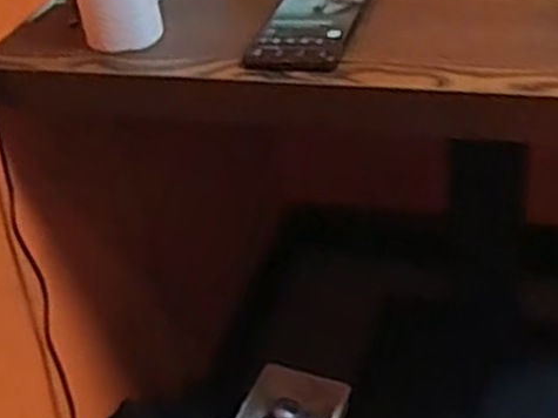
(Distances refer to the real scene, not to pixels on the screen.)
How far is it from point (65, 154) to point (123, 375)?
300 mm

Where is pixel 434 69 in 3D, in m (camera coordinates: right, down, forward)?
(0.109, -0.098, 0.612)

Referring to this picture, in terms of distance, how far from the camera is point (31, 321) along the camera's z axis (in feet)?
2.69

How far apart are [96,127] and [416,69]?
0.34 metres

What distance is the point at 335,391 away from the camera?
1.02 m

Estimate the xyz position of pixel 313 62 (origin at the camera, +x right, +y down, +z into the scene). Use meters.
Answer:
(0.025, -0.106, 0.632)

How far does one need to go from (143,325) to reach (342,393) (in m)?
0.24

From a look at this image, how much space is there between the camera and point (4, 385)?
2.673 ft

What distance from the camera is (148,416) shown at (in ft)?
3.35

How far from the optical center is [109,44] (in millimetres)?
670

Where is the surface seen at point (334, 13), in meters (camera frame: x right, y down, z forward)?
(0.043, -0.153, 0.677)

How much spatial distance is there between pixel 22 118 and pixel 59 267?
0.538ft

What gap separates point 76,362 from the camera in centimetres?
88.4

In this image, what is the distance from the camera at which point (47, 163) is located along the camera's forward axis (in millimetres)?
779

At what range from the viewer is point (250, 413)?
978 mm

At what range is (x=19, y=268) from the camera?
2.593 ft
